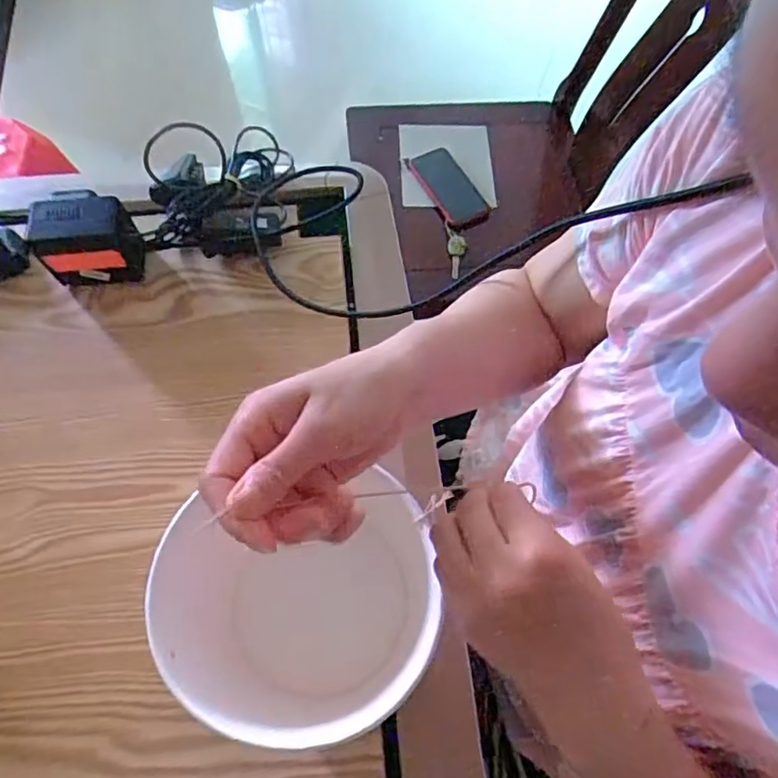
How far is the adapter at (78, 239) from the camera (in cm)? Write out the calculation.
Edges: (26, 241), (144, 241)
Real size ≈ 10.9 cm
Apparent size = 144 - 26 = 118 px
Focal length ≈ 590 px
Distance from the camera = focal length × real size / apparent size = 590 × 10.9 / 118 = 54.5 cm
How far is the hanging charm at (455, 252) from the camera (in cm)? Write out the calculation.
Edges: (448, 225), (453, 279)
Real size ≈ 9.2 cm
Apparent size = √((453 - 448)² + (279 - 225)²) = 54 px
Distance from the camera = focal length × real size / apparent size = 590 × 9.2 / 54 = 100.5 cm
